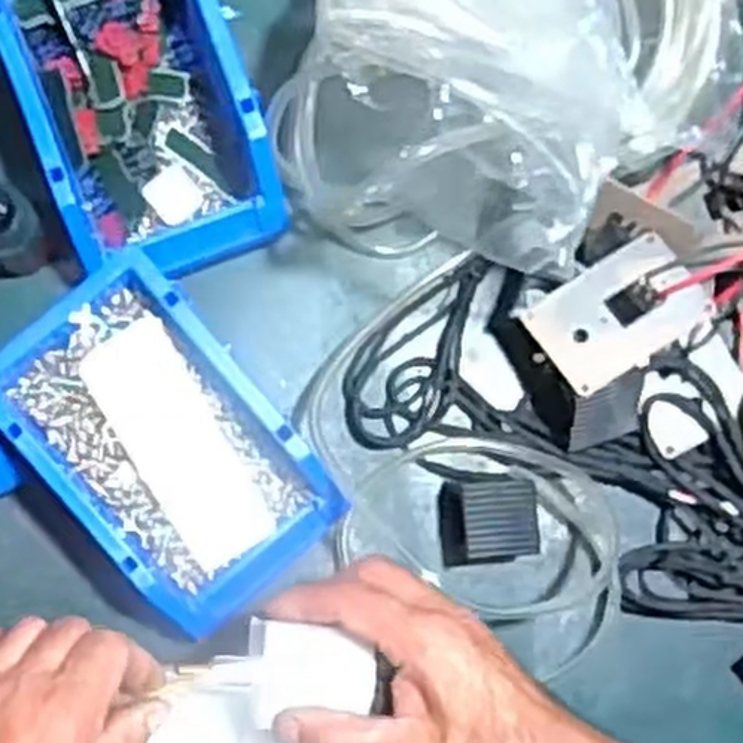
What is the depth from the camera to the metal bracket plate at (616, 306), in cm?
60.6
